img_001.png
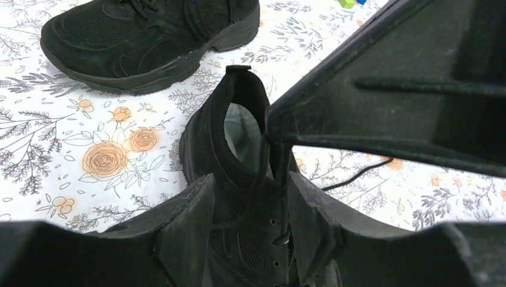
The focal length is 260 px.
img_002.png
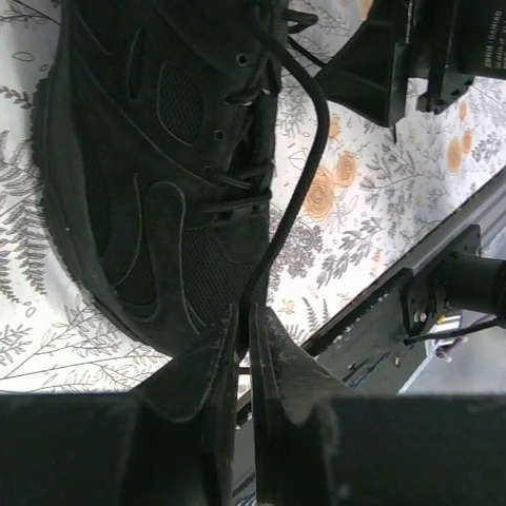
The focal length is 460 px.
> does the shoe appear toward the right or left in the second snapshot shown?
left
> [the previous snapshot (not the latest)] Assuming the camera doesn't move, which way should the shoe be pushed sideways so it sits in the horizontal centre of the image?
right
